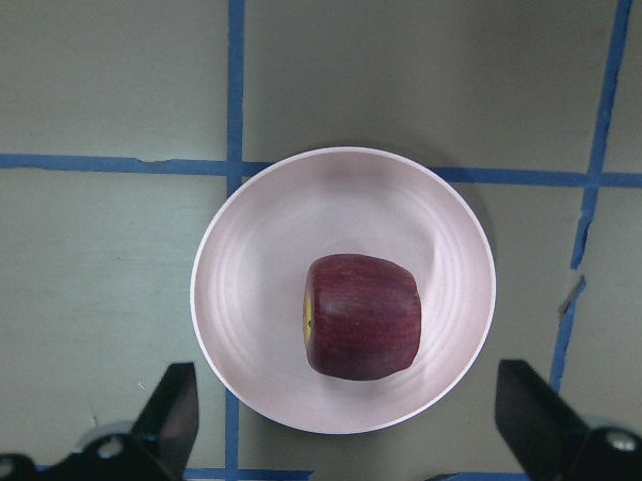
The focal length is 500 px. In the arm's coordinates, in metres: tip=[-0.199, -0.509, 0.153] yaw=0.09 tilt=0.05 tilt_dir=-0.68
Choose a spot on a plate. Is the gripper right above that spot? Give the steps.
Plate: pixel (368, 202)
Spot straight below the gripper: (325, 265)
Gap right in the image ~ 0.031 m
Gap up in the image ~ 0.029 m
Image right, in the arm's axes = (cos(yaw), sin(yaw)) = (cos(0.09), sin(0.09)) = (0.996, 0.090)
Image up, in the arm's axes = (-sin(yaw), cos(yaw)) = (-0.090, 0.996)
Move = gap right * image right + gap up * image up = 0.031 * (0.996, 0.090) + 0.029 * (-0.090, 0.996) = (0.028, 0.032) m
Goal = tip + move = (-0.199, -0.509) + (0.028, 0.032) = (-0.171, -0.477) m
Distance to move = sqrt(0.028**2 + 0.032**2) = 0.043 m
Lined up (within 0.02 m)? 0.043 >= 0.02, so no
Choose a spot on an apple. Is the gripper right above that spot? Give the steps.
Apple: pixel (360, 303)
Spot straight below the gripper: (325, 265)
Gap right in the image ~ 0.018 m
Gap up in the image ~ -0.016 m
Image right, in the arm's axes = (cos(yaw), sin(yaw)) = (cos(0.09), sin(0.09)) = (0.996, 0.090)
Image up, in the arm's axes = (-sin(yaw), cos(yaw)) = (-0.090, 0.996)
Move = gap right * image right + gap up * image up = 0.018 * (0.996, 0.090) + (-0.016) * (-0.090, 0.996) = (0.019, -0.014) m
Goal = tip + move = (-0.199, -0.509) + (0.019, -0.014) = (-0.180, -0.523) m
Distance to move = sqrt(0.019**2 + (-0.014)**2) = 0.024 m
Lined up (within 0.02 m)? 0.024 >= 0.02, so no
